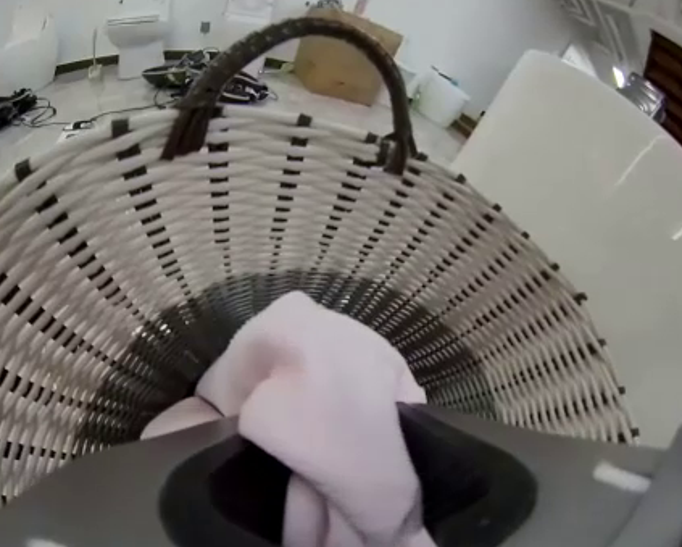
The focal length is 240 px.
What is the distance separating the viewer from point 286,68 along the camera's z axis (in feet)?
6.217

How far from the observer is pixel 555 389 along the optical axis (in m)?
0.179

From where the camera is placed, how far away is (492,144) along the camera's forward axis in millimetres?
269

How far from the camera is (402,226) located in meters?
0.203

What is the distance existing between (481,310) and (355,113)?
181.0 centimetres

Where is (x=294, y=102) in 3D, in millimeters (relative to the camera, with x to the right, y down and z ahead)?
(-297, -1077, 1350)

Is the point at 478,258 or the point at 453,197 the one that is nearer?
the point at 453,197

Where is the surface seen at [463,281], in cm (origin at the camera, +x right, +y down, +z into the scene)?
(11.1, 0.6, 20.5)

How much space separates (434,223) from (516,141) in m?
0.182

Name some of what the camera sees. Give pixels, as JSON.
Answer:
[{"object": "pink cloth", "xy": [326, 428]}]

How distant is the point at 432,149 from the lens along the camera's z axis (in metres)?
1.669

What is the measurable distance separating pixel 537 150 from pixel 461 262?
18.0 cm

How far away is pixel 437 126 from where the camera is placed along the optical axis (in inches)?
93.20

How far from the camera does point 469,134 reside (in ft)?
8.640

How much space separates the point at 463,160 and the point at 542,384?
313mm

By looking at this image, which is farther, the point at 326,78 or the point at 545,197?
the point at 326,78

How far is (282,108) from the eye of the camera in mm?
1214

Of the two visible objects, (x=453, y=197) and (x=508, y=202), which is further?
(x=508, y=202)
